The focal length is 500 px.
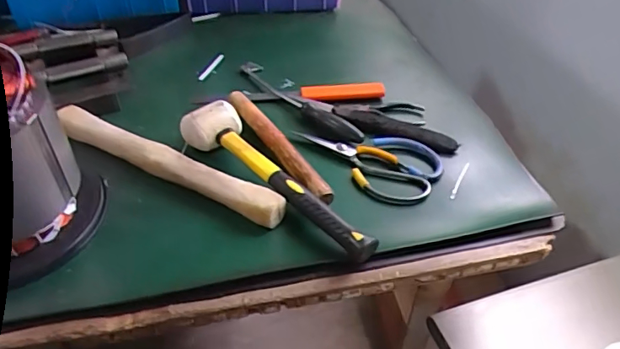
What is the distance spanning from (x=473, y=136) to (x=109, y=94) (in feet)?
1.651

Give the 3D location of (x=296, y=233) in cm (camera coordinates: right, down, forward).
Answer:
(-1.4, 6.5, 54.4)

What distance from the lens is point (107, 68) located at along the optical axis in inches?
28.07

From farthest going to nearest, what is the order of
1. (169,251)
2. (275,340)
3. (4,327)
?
(275,340) → (169,251) → (4,327)

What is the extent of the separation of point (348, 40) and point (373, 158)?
0.362 meters

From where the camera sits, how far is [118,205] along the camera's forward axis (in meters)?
0.556

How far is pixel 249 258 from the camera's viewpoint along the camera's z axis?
0.506m

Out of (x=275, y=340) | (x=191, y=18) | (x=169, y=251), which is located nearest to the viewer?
(x=169, y=251)

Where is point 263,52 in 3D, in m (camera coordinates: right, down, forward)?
(-0.091, -0.238, 0.975)

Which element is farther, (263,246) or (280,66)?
(280,66)

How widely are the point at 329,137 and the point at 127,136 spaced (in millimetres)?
251

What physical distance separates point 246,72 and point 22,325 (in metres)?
0.475

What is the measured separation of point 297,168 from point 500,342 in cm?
33.3

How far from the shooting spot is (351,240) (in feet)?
1.623

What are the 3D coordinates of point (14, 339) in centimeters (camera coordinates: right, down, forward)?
(-25.9, 14.4, 43.8)

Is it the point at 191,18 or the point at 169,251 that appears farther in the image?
the point at 191,18

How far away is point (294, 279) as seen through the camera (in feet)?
1.607

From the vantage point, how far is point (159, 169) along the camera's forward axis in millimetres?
580

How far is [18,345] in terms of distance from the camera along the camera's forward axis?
438 millimetres

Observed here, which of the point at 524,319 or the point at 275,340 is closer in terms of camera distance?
the point at 524,319

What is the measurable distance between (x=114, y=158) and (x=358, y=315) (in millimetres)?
917

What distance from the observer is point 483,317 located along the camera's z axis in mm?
642

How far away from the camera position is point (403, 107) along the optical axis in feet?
2.364
